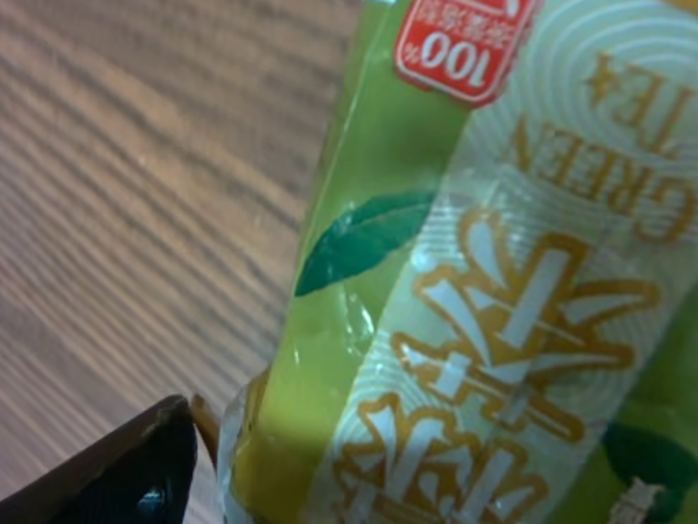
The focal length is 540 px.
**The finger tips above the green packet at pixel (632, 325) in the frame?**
no

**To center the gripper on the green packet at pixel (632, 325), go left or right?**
right

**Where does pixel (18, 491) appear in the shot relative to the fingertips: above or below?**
below

